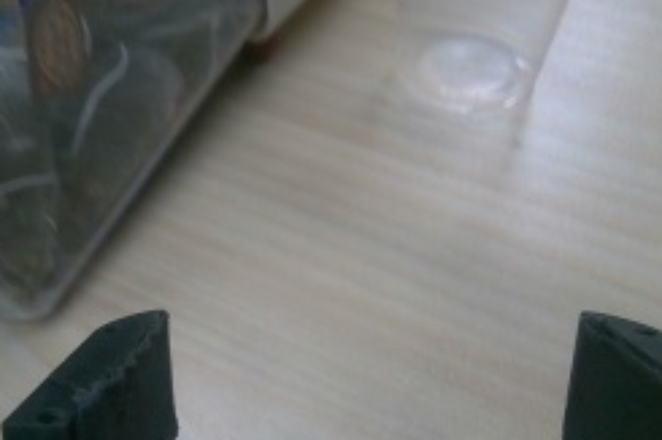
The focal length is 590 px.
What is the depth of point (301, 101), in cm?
19.6
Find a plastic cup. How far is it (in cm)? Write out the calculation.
Pixel: (476, 25)
Endpoints: (403, 47), (547, 47)
Span in the image = 547 − 403 = 144 px
Actual span ≈ 4.5 cm
Distance = focal length × actual span / span in the image = 590 × 4.5 / 144 = 18.4 cm
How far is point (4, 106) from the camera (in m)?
0.11
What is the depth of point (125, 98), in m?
0.14
